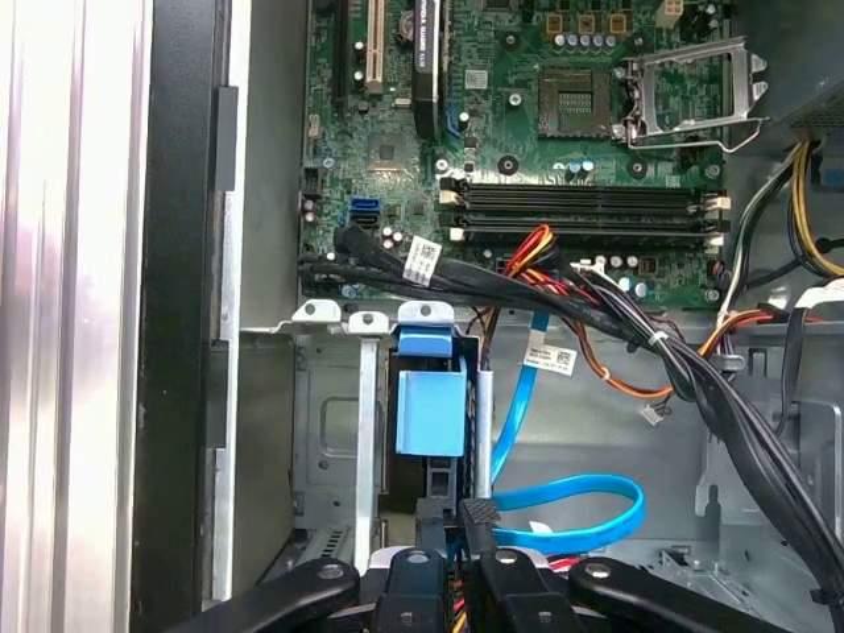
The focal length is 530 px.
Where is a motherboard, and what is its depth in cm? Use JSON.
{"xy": [467, 119], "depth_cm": 29.7}
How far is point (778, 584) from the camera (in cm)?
25.1
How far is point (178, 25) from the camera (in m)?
0.150
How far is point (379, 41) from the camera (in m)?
0.296
